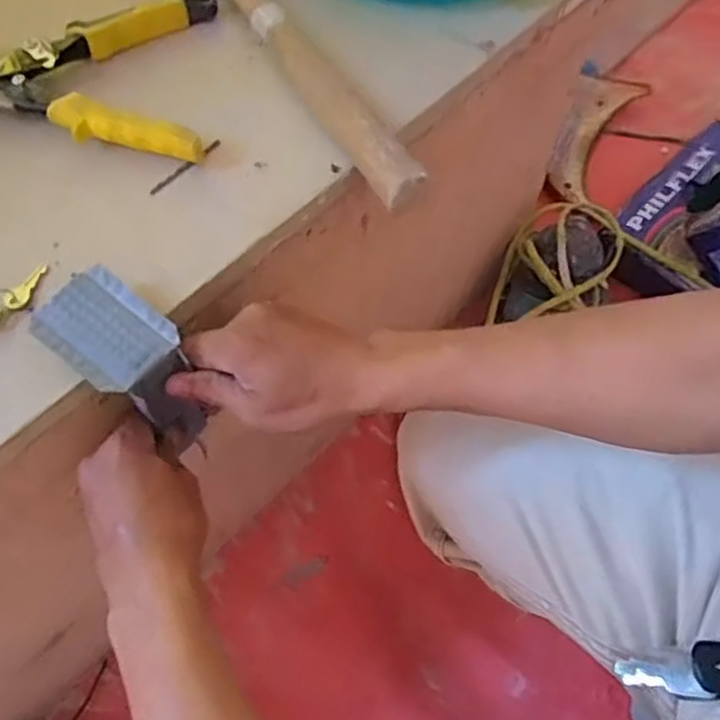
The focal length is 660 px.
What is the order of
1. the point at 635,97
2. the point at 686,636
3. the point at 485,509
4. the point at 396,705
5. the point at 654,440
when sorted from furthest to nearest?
the point at 635,97 > the point at 396,705 > the point at 485,509 > the point at 686,636 > the point at 654,440

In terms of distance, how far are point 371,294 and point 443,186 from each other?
0.365 feet

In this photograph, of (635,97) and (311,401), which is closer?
(311,401)

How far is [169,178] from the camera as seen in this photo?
438 millimetres

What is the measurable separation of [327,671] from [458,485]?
28.2 centimetres

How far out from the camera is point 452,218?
618 mm

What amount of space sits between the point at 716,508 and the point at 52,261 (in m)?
0.445

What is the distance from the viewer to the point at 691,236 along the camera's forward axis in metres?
0.797

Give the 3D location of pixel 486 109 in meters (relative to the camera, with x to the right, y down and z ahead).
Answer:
(0.101, -0.202, 0.547)

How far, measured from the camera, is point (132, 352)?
0.371 meters

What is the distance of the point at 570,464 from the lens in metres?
0.462

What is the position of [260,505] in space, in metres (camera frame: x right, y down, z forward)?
(-0.113, 0.164, 0.741)

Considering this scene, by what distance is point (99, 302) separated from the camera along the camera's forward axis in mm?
376

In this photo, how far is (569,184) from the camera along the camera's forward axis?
97.4 centimetres

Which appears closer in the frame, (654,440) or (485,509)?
(654,440)

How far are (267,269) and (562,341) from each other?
0.647 feet

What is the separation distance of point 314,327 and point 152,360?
99 mm

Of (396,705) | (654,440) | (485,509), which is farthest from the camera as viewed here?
(396,705)

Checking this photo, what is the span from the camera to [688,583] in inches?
16.47

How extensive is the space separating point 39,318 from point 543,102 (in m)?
0.512

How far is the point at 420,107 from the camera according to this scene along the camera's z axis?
0.499 m

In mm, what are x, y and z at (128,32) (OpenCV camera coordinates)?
(-175, -247, 494)

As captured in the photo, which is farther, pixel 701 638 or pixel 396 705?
pixel 396 705
